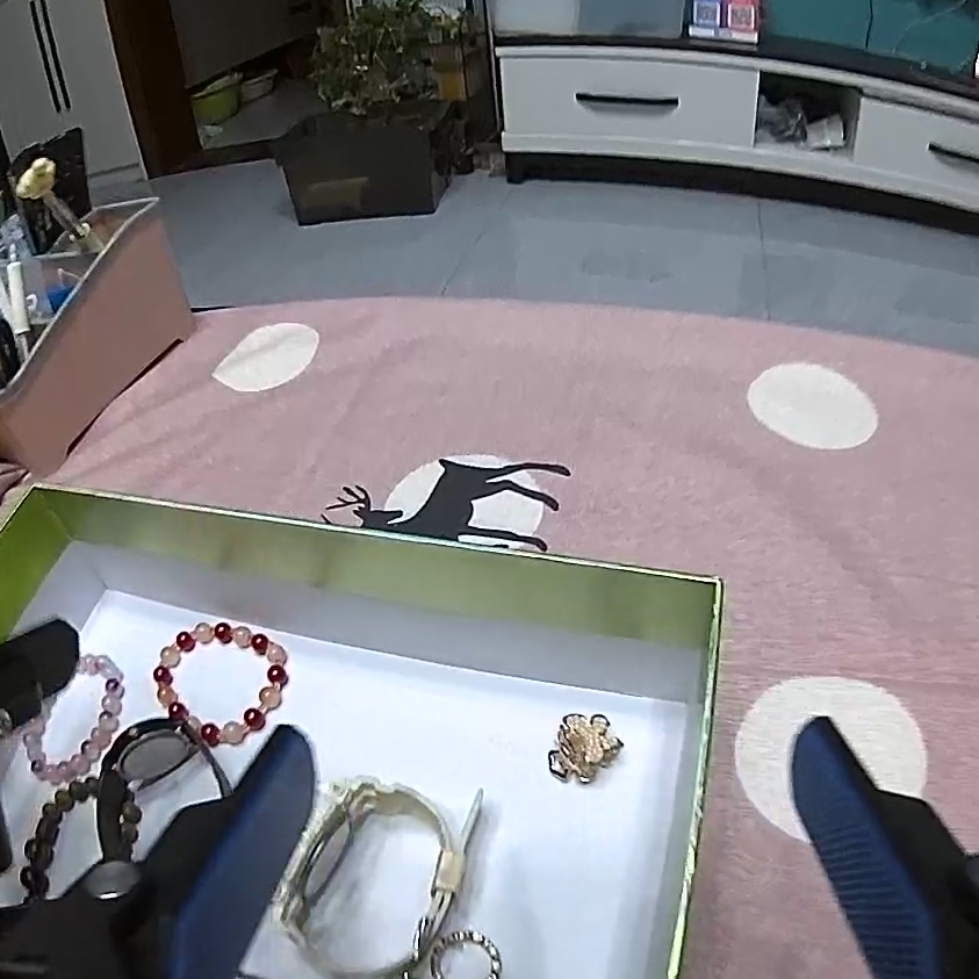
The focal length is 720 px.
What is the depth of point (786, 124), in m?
1.432
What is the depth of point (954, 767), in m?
0.229
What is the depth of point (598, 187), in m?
1.622
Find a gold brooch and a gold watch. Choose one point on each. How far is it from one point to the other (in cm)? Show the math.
Gold brooch: at (587, 746), depth ~ 24.0 cm
Gold watch: at (378, 879), depth ~ 21.3 cm
Difference in the image plane ~ 8.1 cm
Depth difference = 24.0 - 21.3 = 2.7 cm
Straight-line distance = sqrt(difference in the image plane**2 + depth difference**2) = sqrt(8.1**2 + 2.7**2) = 8.5 cm
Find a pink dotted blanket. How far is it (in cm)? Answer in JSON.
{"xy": [976, 508], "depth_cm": 31.3}
